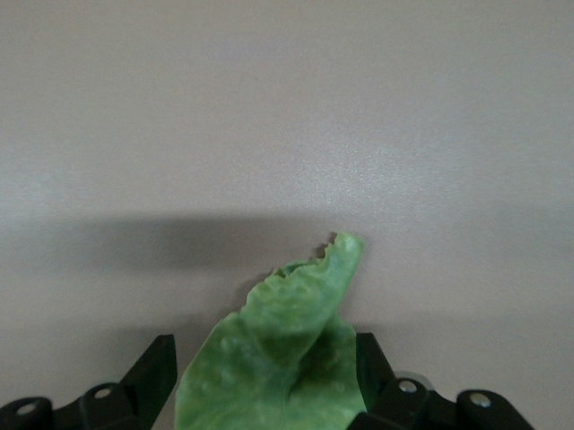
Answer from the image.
How far apart, point to point, are the lettuce at [273, 357] and the spot at [118, 331]? I need it in inches. Answer: About 3.4 inches.
How far apart, point to point, are the spot at [551, 269] and the spot at [333, 111]? I need it in inches. Answer: About 5.4 inches.
How far apart, point to point, are the spot at [482, 334] and the spot at [282, 133]? I need it in inches. Answer: About 5.7 inches.
How far apart, point to point, are the spot at [73, 197] and the spot at [144, 296]? I need it in inches. Answer: About 2.5 inches.
Is the separation between the lettuce at [273, 357] and the camera under 8.9 inches? Yes or no? Answer: Yes.
In this picture, how far from the camera is the spot at [551, 269]? I need it in inches. Answer: About 6.9 inches.
So is the spot at [73, 197] further from the camera than 20 inches, would you say? Yes or no? Answer: No.
